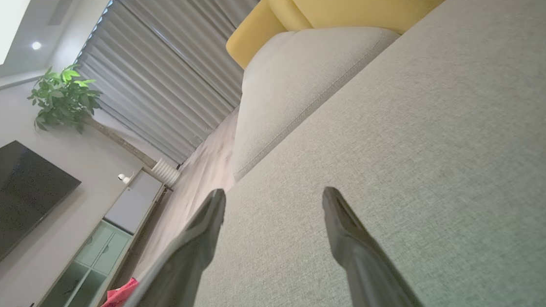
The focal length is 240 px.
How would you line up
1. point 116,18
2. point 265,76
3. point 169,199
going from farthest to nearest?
point 116,18 > point 169,199 > point 265,76

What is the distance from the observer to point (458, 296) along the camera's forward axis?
12.0 centimetres

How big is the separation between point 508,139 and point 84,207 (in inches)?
126.31

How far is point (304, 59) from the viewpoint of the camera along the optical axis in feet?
2.599

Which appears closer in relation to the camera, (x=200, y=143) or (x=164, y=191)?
(x=164, y=191)

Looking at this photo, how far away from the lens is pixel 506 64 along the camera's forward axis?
0.197 m

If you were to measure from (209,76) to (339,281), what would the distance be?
3833 millimetres

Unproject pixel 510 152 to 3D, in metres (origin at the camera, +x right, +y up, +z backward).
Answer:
(0.151, 0.001, -0.149)

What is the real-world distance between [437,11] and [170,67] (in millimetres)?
3786

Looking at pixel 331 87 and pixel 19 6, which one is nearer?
pixel 331 87

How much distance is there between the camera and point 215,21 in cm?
338.2

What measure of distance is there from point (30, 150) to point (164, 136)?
1804mm

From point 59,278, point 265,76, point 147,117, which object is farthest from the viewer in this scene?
point 147,117

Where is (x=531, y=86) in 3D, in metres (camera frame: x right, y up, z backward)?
(0.184, 0.049, -0.168)

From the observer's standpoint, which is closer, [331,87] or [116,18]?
[331,87]

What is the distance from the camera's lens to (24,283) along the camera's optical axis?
5.426 ft

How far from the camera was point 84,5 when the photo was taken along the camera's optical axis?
311.3 cm

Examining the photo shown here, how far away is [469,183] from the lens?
6.06 inches

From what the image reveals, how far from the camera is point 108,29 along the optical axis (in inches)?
130.62

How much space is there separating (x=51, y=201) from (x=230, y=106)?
2.517 metres

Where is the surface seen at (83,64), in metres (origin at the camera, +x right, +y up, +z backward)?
(-2.722, 1.288, -3.461)

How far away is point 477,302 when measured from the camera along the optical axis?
0.113 m

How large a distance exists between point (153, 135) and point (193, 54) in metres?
1.458
